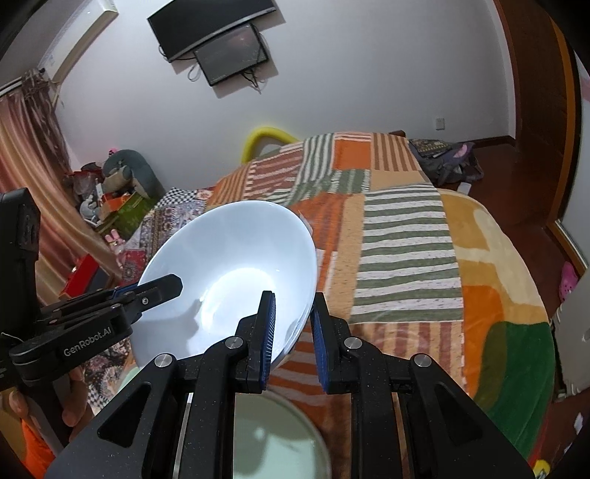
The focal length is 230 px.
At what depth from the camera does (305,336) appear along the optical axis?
0.793 ft

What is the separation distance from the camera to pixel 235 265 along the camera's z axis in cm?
18.4

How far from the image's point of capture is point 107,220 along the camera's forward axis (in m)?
1.201

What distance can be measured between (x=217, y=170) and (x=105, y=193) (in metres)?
0.913

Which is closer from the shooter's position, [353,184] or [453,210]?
[453,210]

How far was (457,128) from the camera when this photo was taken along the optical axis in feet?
4.177

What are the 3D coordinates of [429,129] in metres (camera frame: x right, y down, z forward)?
(0.970, -0.799, 1.313)

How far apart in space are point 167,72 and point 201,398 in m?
1.690

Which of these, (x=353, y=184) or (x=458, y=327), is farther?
(x=353, y=184)

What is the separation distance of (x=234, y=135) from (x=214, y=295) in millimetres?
1446

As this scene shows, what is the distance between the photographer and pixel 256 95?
1.203 m

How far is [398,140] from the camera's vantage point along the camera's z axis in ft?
2.069

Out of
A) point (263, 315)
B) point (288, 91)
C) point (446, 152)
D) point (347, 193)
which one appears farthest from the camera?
point (288, 91)

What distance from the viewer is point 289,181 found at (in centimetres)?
63.4

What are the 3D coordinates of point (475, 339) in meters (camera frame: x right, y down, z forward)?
(0.179, 0.096, 0.157)

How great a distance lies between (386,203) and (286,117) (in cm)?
122.3

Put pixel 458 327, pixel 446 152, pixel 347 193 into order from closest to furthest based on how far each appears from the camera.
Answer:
pixel 458 327 → pixel 347 193 → pixel 446 152

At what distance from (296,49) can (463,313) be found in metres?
1.458

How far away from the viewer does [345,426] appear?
0.148 metres

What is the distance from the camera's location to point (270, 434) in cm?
16.4

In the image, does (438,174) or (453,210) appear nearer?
(453,210)

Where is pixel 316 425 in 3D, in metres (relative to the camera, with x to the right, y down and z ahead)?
(0.020, 0.168, 0.157)

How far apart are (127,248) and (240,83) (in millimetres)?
1128
